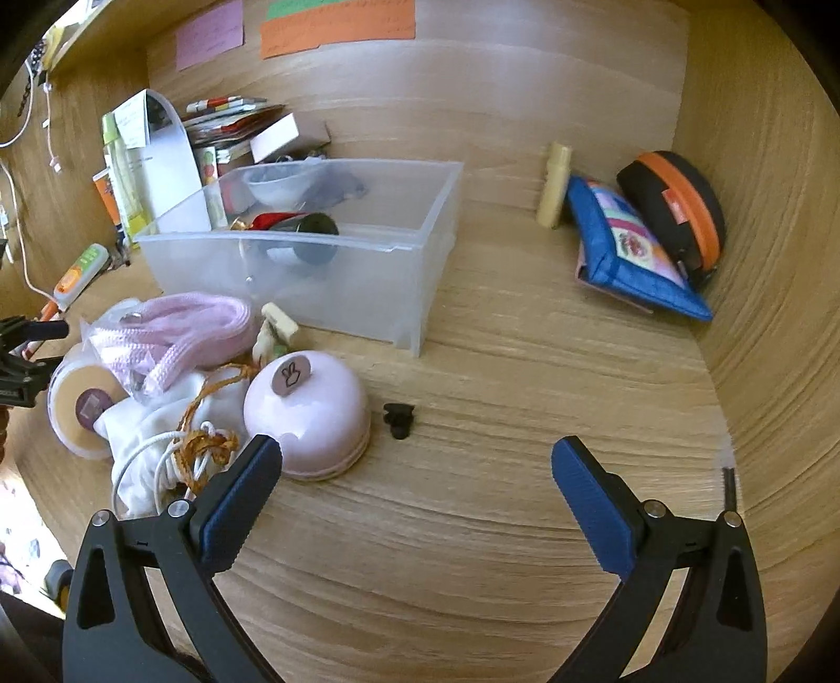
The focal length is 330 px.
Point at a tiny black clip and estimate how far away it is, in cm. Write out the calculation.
Position in the image: (398, 418)
Edge pixels: (397, 440), (399, 403)
Apparent span = √((399 - 397)² + (440 - 403)²) = 37 px
True span ≈ 1.9 cm
Distance = focal length × true span / apparent span = 330 × 1.9 / 37 = 16.9 cm
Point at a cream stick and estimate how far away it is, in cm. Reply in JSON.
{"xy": [554, 185], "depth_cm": 29.1}
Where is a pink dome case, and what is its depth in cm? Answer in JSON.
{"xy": [310, 415], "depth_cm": 13.0}
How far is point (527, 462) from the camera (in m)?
0.15
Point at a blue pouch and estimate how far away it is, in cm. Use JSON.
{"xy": [625, 251], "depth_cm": 20.0}
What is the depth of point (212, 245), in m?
0.18
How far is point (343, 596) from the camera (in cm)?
10.9
